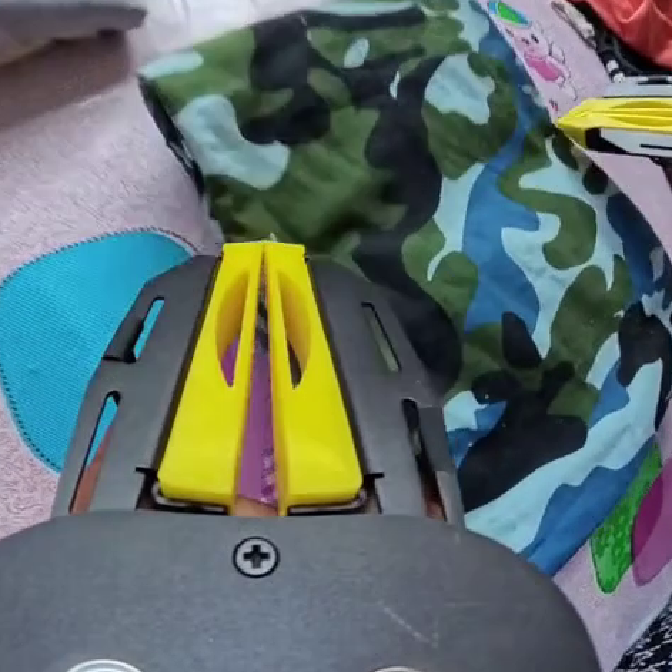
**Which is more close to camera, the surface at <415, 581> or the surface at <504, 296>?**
surface at <415, 581>

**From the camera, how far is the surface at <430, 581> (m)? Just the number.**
0.055

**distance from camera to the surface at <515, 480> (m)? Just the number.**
0.239

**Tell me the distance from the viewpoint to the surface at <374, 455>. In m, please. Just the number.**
0.076

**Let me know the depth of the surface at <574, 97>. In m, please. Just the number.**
0.377

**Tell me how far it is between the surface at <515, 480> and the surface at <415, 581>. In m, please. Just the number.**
0.218

